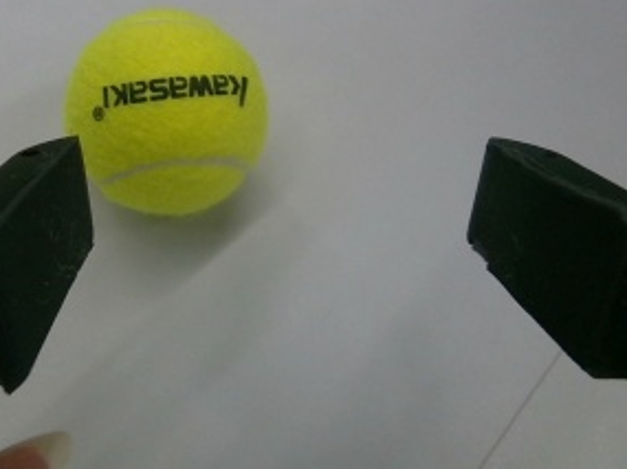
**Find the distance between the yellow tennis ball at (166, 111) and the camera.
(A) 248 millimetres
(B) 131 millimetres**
B

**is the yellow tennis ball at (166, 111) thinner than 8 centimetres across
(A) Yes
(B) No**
A

